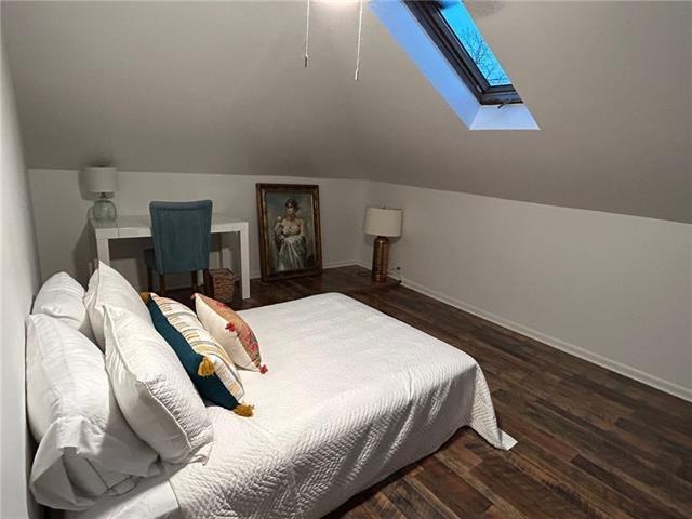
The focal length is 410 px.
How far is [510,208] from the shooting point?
11.0ft

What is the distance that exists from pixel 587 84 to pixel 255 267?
3.35 m

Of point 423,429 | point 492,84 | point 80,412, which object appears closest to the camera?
point 80,412

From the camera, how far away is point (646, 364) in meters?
2.69

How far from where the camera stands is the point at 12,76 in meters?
2.38

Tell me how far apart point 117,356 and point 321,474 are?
30.7 inches

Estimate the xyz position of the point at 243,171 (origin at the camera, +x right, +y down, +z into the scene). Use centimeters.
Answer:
(-101, -87, 404)

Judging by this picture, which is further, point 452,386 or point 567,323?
point 567,323

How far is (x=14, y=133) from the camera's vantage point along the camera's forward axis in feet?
6.31

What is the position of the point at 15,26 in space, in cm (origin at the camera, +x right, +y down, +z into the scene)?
(-173, -122, 214)

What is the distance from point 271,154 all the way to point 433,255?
6.09 ft

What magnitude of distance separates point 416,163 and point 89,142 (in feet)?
8.74

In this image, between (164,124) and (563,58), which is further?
(164,124)

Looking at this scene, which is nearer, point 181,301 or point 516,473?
point 516,473

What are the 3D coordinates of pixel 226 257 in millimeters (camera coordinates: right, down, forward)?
(-1222, -17, 4180)

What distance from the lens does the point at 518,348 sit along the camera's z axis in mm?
3064

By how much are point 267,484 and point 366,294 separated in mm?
2858

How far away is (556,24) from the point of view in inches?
72.3

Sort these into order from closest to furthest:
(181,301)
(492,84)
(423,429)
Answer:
(423,429), (492,84), (181,301)

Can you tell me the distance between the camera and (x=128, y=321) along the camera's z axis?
1.36 meters

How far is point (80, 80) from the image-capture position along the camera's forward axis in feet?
8.36

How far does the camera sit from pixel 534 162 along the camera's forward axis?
2770 mm

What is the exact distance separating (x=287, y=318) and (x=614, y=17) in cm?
202
